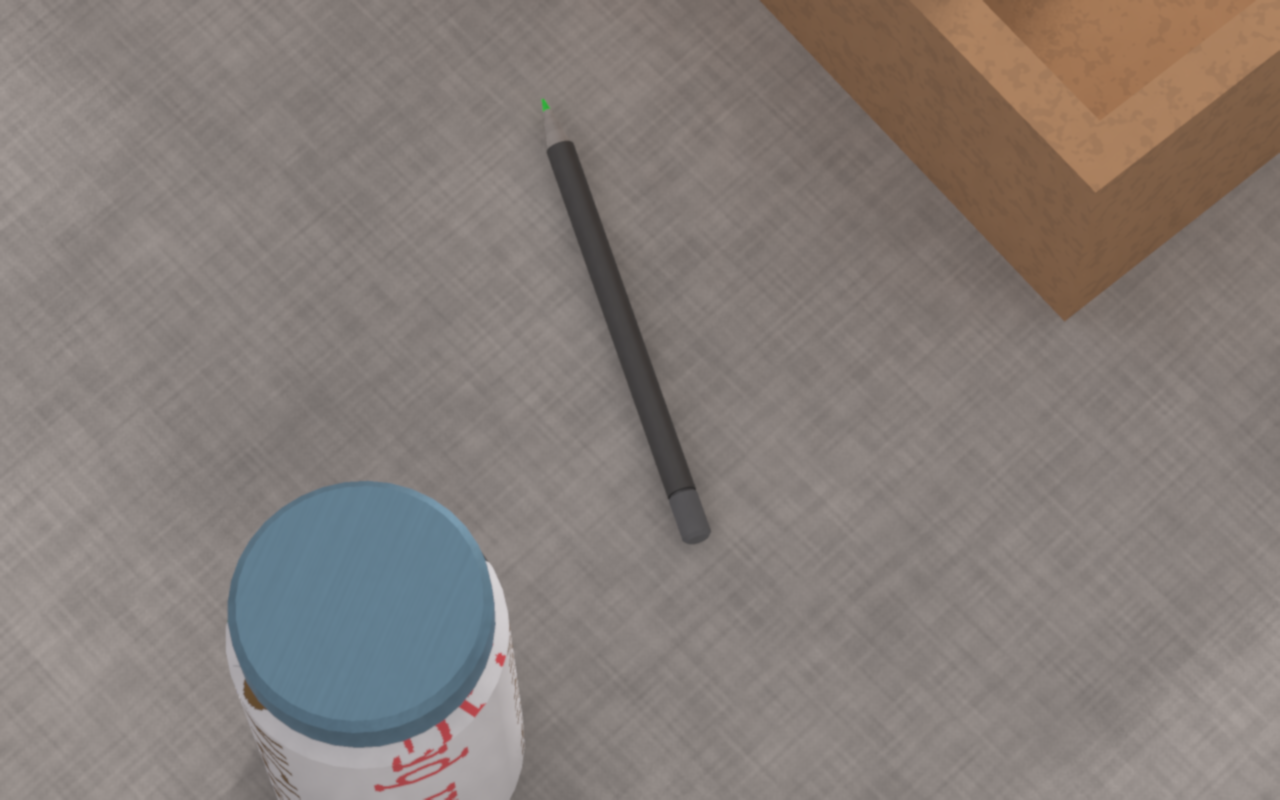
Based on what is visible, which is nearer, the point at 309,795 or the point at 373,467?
the point at 309,795

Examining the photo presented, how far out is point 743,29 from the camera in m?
0.941

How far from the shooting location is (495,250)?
0.917 meters

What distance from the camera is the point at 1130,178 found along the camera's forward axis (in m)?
0.849

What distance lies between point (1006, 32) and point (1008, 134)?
2.4 centimetres

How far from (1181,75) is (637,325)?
0.493 feet

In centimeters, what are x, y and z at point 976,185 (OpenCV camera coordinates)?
(8.4, -5.3, 89.9)

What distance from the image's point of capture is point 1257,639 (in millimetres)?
875

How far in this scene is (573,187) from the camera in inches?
36.04

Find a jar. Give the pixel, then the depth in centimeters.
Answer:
[374, 651], 76.2 centimeters

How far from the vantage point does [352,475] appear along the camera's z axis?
0.894 metres

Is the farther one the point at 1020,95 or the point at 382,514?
the point at 1020,95

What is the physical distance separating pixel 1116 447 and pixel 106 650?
25.3cm

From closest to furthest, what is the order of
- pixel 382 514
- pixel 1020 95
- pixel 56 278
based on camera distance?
pixel 382 514 < pixel 1020 95 < pixel 56 278

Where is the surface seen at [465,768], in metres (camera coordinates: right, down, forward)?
(-0.039, 0.082, 0.800)

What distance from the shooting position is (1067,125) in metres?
0.845

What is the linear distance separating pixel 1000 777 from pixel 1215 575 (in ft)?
0.245

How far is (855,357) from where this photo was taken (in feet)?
2.969
